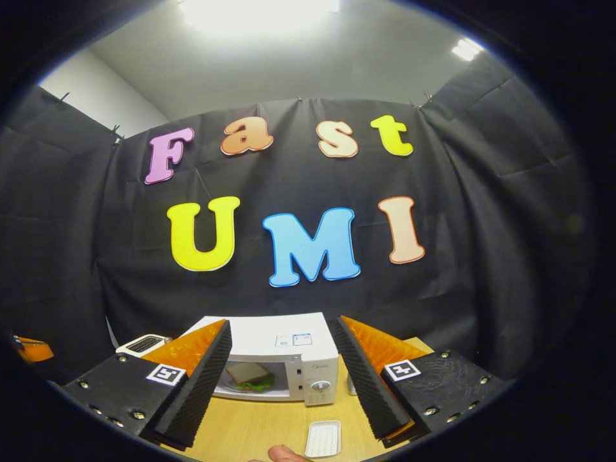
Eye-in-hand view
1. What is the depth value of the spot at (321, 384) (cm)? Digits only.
35.0
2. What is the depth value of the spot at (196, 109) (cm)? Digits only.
175.9
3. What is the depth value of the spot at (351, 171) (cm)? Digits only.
84.8
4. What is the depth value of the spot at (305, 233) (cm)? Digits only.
78.9
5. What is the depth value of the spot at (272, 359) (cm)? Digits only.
37.3
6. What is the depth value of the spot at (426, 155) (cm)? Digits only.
87.8
